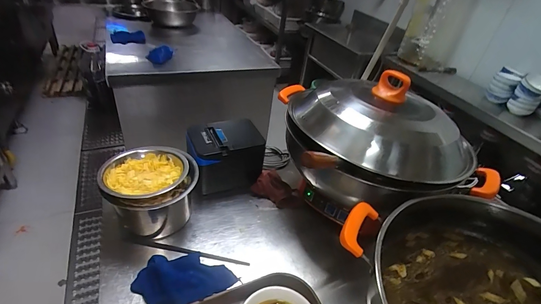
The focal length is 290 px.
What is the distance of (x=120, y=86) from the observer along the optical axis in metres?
1.285

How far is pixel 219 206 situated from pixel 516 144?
5.431 feet

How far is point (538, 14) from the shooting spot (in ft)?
5.114

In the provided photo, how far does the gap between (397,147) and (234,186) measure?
40.9 centimetres

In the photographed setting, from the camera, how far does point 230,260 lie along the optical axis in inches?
24.61

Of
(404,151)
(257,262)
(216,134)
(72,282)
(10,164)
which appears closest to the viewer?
(404,151)

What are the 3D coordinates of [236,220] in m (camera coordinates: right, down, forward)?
(-0.083, 0.167, 0.718)

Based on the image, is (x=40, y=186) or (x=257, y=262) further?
(x=40, y=186)

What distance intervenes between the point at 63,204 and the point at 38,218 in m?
0.141

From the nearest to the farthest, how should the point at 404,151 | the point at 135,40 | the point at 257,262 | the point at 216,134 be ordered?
the point at 404,151, the point at 257,262, the point at 216,134, the point at 135,40

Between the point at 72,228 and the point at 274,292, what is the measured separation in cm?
151.1

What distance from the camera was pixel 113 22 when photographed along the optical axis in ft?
5.908

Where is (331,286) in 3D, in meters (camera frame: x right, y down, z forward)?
(0.176, 0.385, 0.846)

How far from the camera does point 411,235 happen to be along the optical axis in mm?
557

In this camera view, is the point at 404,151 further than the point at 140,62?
No

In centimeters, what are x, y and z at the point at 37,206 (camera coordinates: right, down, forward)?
(-131.4, 30.6, 165.7)

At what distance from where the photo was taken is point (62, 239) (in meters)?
1.520

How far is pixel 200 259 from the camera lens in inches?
23.98

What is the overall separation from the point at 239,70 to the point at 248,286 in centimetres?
116.1

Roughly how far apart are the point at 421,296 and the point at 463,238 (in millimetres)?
182

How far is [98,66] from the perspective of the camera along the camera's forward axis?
2220 millimetres

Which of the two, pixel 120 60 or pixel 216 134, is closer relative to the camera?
pixel 216 134

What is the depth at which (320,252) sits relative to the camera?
2.713 ft
